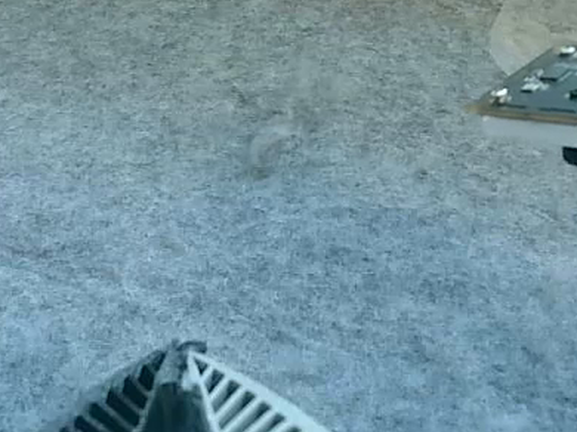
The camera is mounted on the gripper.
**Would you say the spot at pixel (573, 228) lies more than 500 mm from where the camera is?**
no

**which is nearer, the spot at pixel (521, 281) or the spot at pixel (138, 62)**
the spot at pixel (521, 281)

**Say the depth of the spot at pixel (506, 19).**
358 mm

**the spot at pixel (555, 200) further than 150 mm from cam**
yes

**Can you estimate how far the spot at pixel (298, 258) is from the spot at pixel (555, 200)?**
111 mm

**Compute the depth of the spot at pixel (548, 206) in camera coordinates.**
284 mm

